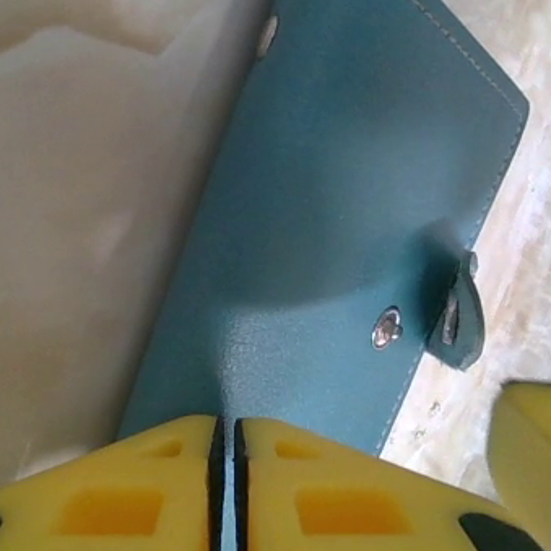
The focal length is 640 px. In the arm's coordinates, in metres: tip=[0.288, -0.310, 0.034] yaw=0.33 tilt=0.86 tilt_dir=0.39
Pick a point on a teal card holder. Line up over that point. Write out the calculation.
Teal card holder: at (350, 225)
Where the gripper would land: (142, 390)
Error right in the image ≈ 0.026 m
Error up in the image ≈ 0.028 m
Image right, in the arm's axes = (cos(yaw), sin(yaw)) = (cos(0.33), sin(0.33)) = (0.946, 0.324)
Image up, in the arm's axes = (-sin(yaw), cos(yaw)) = (-0.324, 0.946)
Move = error right × image right + error up × image up = 0.026 × (0.946, 0.324) + 0.028 × (-0.324, 0.946) = (0.016, 0.035) m
Goal = tip + move = (0.288, -0.310) + (0.016, 0.035) = (0.304, -0.275) m
Distance to move = √(0.016² + 0.035²) = 0.038 m
Already lined up (within 0.02 m)? 0.038 ≥ 0.02, so no
